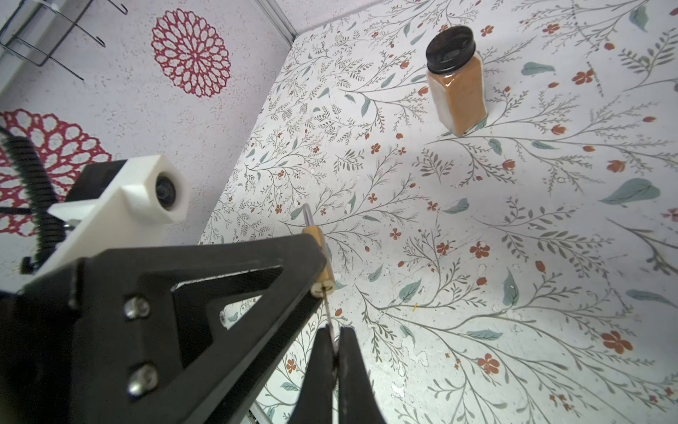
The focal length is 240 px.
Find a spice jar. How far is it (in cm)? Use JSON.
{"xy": [453, 58], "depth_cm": 22.1}
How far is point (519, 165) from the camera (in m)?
0.252
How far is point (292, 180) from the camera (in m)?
0.455
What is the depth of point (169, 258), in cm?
8.7
